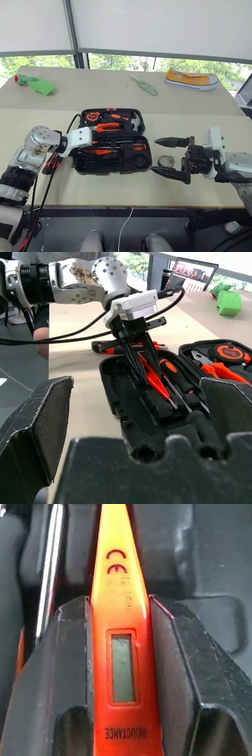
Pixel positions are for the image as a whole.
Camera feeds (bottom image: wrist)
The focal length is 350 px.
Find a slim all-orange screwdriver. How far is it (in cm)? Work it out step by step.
Position in the image: (118, 642)
Edge pixels: (92, 617), (149, 616)
Apparent size = sqrt((149 - 92)^2 + (617 - 616)^2) = 57 px
True size: about 1.5 cm
Distance = focal length * true size / apparent size = 350 * 1.5 / 57 = 9.2 cm
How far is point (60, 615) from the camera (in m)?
0.09
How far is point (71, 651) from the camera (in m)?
0.07
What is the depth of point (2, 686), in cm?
9.6
